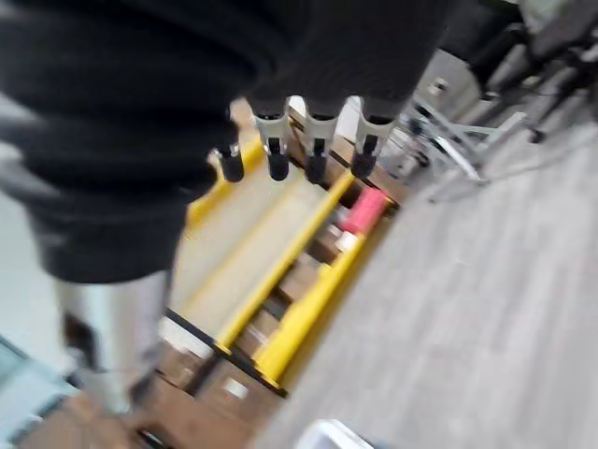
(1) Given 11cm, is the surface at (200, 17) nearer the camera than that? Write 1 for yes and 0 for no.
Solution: 1
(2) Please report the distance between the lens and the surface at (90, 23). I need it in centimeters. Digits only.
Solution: 5
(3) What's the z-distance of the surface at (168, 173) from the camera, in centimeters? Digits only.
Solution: 6
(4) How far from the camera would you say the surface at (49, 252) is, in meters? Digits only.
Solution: 0.06
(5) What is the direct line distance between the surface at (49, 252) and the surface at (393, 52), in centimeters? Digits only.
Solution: 9
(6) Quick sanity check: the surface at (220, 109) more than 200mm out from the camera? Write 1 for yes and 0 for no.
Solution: 0
